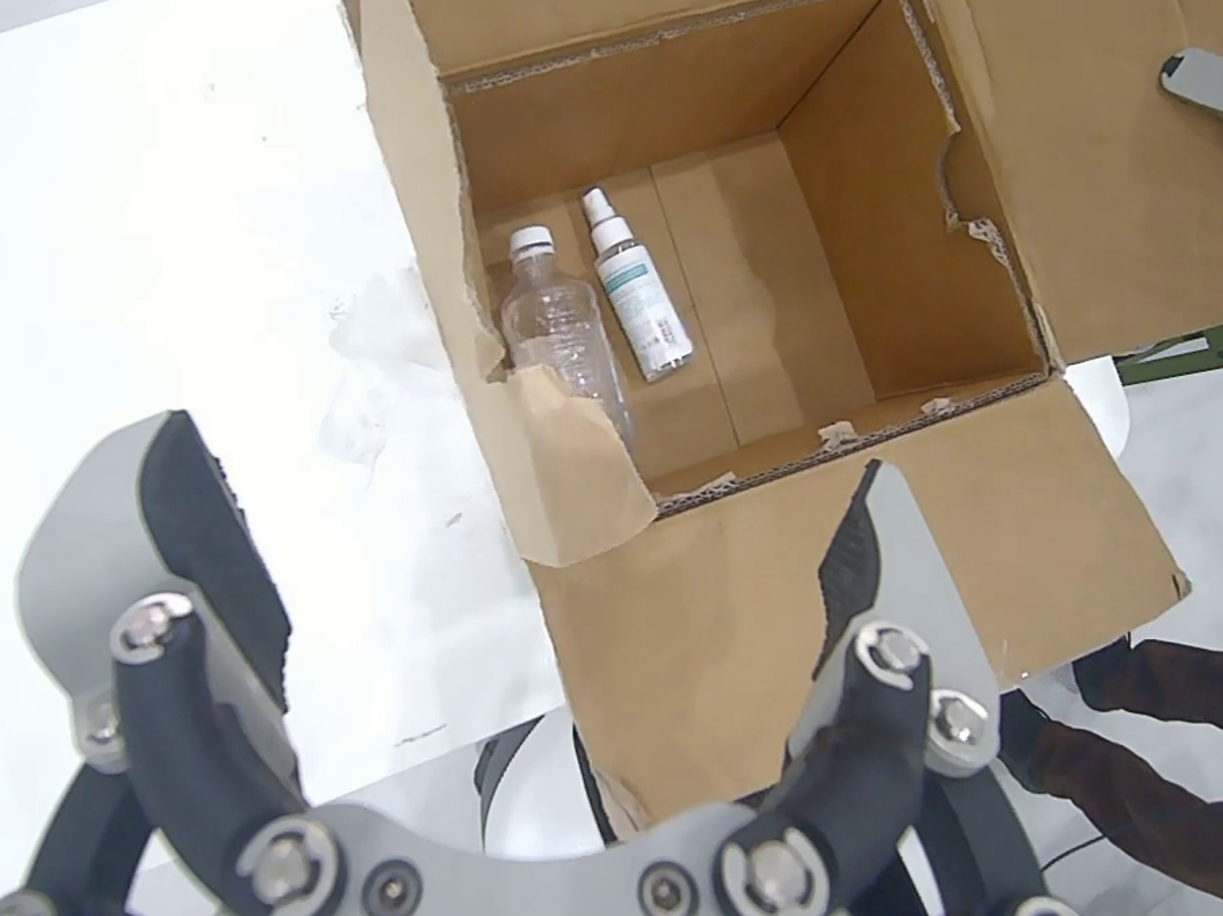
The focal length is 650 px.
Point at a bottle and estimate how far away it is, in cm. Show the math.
Location: (634, 288)
Endpoints: (587, 191), (672, 370)
Span in the image = sqrt((672 - 587)^2 + (370 - 191)^2) = 198 px
Actual span ≈ 13.9 cm
Distance from the camera = focal length * actual span / span in the image = 650 * 13.9 / 198 = 45.6 cm
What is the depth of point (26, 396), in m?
0.42
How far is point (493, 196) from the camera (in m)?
0.44
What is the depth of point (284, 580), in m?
0.44
